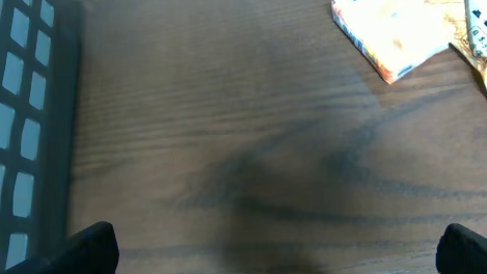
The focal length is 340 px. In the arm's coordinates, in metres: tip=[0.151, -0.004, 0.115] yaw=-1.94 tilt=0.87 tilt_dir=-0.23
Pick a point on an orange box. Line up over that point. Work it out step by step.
Orange box: pixel (396, 24)
Where the gripper would land: (305, 255)
Gap right in the picture ≈ 0.068 m
Gap up in the picture ≈ 0.146 m
Picture right, in the arm's axes = (cos(yaw), sin(yaw)) = (cos(-1.94), sin(-1.94)) = (-0.361, -0.933)
Picture up, in the arm's axes = (-sin(yaw), cos(yaw)) = (0.933, -0.361)
Move = gap right × picture right + gap up × picture up = 0.068 × (-0.361, -0.933) + 0.146 × (0.933, -0.361) = (0.112, -0.116) m
Target = tip + move = (0.151, -0.004) + (0.112, -0.116) = (0.263, -0.120) m
Distance to move = √(0.112² + (-0.116)²) = 0.161 m
Lined up already (within 0.02 m)? 0.161 ≥ 0.02, so no
